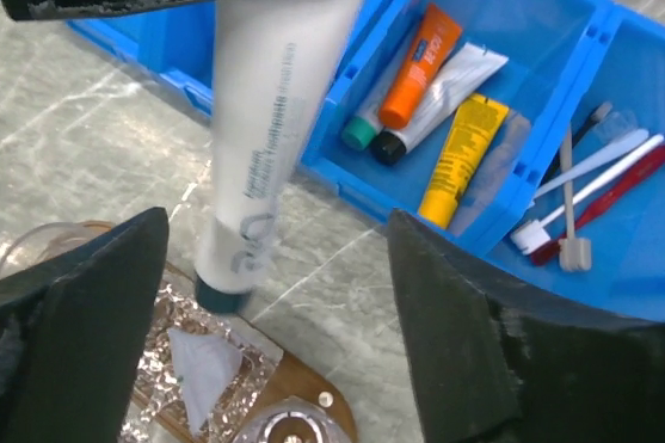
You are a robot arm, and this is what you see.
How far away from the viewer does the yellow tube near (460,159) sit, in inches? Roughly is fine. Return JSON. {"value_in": 17}
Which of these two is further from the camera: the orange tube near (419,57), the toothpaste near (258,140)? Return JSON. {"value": "orange tube"}
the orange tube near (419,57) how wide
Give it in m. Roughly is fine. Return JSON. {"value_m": 0.03}
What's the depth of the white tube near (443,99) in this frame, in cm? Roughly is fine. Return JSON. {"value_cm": 44}
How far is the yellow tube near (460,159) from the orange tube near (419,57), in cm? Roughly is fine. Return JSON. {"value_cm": 10}
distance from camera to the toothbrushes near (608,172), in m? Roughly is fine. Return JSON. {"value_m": 0.43}
